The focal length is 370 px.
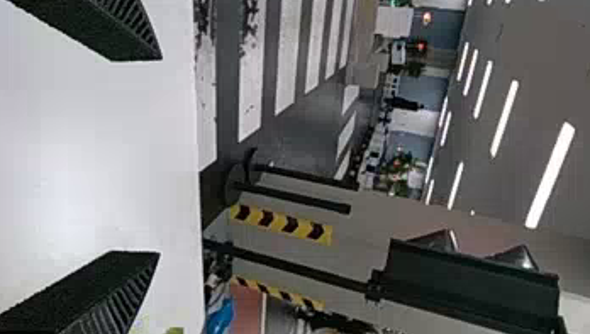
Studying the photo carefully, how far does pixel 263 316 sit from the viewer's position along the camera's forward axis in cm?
432.8

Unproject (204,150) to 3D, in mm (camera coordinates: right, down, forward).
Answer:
(-558, -106, 2255)

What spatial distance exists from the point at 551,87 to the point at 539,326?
12.034 ft

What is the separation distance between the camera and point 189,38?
0.602 meters

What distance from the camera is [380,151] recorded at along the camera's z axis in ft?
35.819

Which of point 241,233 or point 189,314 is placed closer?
point 189,314

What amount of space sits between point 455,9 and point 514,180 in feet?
33.730

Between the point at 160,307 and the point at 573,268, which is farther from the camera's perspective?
the point at 573,268

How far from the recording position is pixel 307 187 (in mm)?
3343

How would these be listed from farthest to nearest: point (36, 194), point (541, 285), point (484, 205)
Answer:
point (484, 205), point (541, 285), point (36, 194)

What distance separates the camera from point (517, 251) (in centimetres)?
179.3

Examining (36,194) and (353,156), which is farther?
(353,156)

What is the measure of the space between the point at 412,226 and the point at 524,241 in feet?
2.605

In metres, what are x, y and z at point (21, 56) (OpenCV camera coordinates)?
(-0.268, -0.108, 0.351)

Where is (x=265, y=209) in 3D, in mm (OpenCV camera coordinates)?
(-225, 319, 2797)

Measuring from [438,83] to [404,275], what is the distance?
13.612m

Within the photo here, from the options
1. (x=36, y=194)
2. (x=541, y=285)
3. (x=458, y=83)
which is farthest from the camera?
(x=458, y=83)

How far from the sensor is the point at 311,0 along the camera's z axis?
3637mm

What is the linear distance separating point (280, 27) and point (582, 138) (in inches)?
113.25

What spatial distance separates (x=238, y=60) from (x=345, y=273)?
1.680 meters

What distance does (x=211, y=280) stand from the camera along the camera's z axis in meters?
2.609

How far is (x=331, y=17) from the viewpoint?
180.08 inches

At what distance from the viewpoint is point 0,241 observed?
37.2 cm
